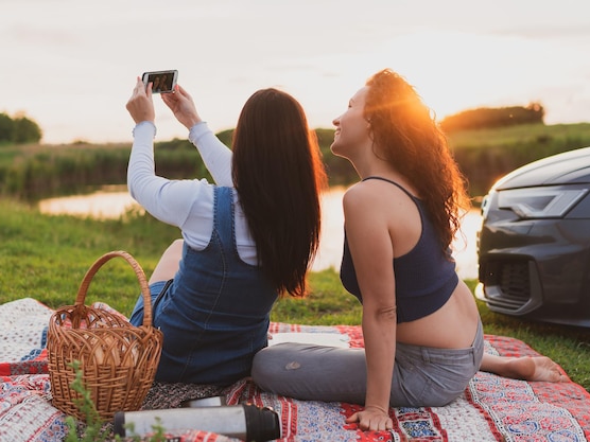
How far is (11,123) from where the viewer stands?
29.5 meters

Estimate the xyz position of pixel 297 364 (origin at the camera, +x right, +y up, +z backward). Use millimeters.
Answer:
(11, -578, -2971)

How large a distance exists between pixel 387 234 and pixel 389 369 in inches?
19.0

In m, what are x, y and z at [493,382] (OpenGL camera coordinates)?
(0.91, -0.74, -3.38)

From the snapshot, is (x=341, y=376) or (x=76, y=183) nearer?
(x=341, y=376)

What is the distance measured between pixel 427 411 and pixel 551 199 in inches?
75.3

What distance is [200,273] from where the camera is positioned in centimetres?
278

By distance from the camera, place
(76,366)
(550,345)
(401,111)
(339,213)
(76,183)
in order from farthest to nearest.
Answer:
(76,183) → (339,213) → (550,345) → (401,111) → (76,366)

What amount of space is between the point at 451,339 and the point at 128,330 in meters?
1.21

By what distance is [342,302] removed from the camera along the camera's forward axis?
5.98 meters

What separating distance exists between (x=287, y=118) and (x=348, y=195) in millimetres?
387

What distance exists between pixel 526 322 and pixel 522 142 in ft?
59.5

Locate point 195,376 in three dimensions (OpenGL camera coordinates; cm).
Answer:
(-41, -65, -305)

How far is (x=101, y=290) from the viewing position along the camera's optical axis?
235 inches

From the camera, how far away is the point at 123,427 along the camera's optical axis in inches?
91.2

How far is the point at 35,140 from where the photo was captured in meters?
24.5

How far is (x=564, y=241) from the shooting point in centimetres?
417

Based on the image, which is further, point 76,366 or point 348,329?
point 348,329

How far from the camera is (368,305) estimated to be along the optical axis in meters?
2.60

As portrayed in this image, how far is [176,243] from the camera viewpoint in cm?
351

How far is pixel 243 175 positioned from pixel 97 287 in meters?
3.75

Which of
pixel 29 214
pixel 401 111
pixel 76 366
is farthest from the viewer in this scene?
pixel 29 214

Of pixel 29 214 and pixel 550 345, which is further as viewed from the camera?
pixel 29 214
